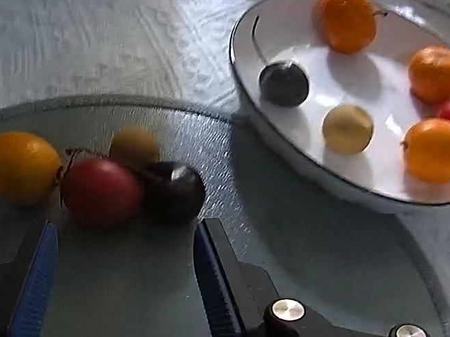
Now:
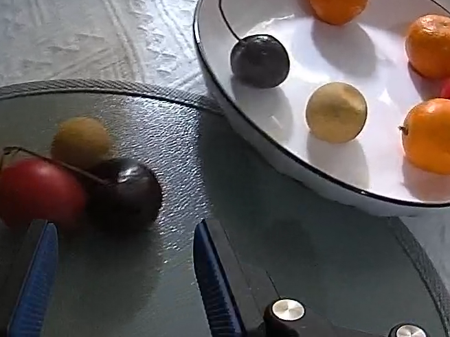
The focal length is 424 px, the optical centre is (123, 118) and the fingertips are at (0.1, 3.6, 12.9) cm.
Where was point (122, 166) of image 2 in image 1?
[172, 167]
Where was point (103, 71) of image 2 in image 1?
[146, 88]
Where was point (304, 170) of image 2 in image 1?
[322, 173]
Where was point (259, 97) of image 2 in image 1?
[283, 114]
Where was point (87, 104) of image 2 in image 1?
[134, 115]
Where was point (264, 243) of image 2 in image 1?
[287, 236]
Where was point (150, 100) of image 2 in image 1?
[189, 114]
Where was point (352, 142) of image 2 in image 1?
[360, 154]
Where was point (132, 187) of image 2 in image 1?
[181, 185]
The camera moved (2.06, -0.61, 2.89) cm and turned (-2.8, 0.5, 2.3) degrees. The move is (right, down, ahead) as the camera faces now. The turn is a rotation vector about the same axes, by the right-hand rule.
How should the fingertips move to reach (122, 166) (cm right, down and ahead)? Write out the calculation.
Match in image 1: (172, 167)
Lens distortion: small
With the camera's turn undone = (172, 167) rotated by (2.8, -0.5, -2.3) degrees = (170, 144)
Disparity in x = 170 − 122 = 48 px
Pixels from centre = 170 − 123 = 47 px
Depth = (focal length × move right − pixels from centre × move ahead) / disparity = (424 × 2.06 − 47 × 2.89) / 48 = (873.44 − 135.83) / 48 = 737.61 / 48 = 15.4 cm
Right of the camera = (x − centre x) × depth / focal length = (122 − 123) × 15.4 / 424 = 0.0 cm
Down from the camera = (y − centre y) × depth / focal length = (166 − 118) × 15.4 / 424 = 1.7 cm
From the fingertips = (right, down, depth) − fingertips = (0.0, 1.7, 15.4) − (0.1, 3.6, 12.9) = (-0.1, -1.9, 2.5) cm
Between the fingers? no
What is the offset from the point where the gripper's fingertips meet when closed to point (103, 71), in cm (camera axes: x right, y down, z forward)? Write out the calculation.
Match in image 1: (146, 88)
Lens distortion: small
With the camera's turn undone = (146, 88) rotated by (2.8, -0.5, -2.3) degrees = (141, 66)
Disparity in x = 141 − 103 = 38 px
Pixels from centre = 141 − 123 = 18 px
Depth = (focal length × move right − pixels from centre × move ahead) / disparity = (424 × 2.06 − 18 × 2.89) / 38 = (873.44 − 52.02) / 38 = 821.42 / 38 = 21.6 cm
Right of the camera = (x − centre x) × depth / focal length = (103 − 123) × 21.6 / 424 = -1.0 cm
Down from the camera = (y − centre y) × depth / focal length = (71 − 118) × 21.6 / 424 = -2.4 cm
From the fingertips = (right, down, depth) − fingertips = (-1.0, -2.4, 21.6) − (0.1, 3.6, 12.9) = (-1.1, -6.0, 8.7) cm
Between the fingers? no
